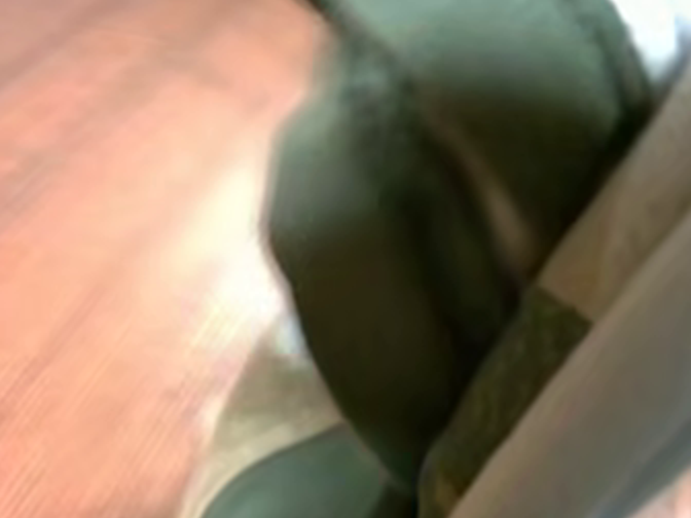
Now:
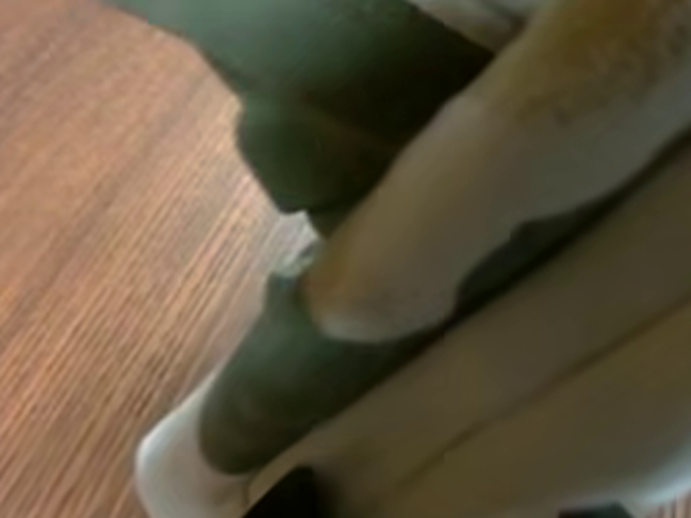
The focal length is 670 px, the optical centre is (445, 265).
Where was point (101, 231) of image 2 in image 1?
[125, 282]
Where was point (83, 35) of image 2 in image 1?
[112, 120]
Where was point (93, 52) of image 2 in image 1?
[120, 133]
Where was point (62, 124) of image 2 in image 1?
[92, 192]
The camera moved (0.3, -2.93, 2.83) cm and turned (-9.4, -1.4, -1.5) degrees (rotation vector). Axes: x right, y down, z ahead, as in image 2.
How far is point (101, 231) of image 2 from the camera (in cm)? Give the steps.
Match in image 1: (125, 282)
Lens distortion: small
Corrected for the turn = (125, 282) rotated by (9.4, 1.4, 1.5) degrees = (143, 164)
Disparity in y = 164 - 231 = -67 px
Pixels from centre = 164 - 265 = -101 px
Depth = (focal length * move down - pixels from centre * move ahead) / disparity = (670 * (-2.93) - (-101) * 2.83) / (-67) = (-1963.1 - (-285.83)) / (-67) = -1677.27 / (-67) = 25.0 cm
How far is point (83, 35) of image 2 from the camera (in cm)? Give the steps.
Match in image 1: (112, 120)
Lens distortion: small
Corrected for the turn = (112, 120) rotated by (9.4, 1.4, 1.5) degrees = (121, -7)
Disparity in y = -7 - 35 = -42 px
Pixels from centre = -7 - 265 = -272 px
Depth = (focal length * move down - pixels from centre * move ahead) / disparity = (670 * (-2.93) - (-272) * 2.83) / (-42) = (-1963.1 - (-769.76)) / (-42) = -1193.34 / (-42) = 28.4 cm
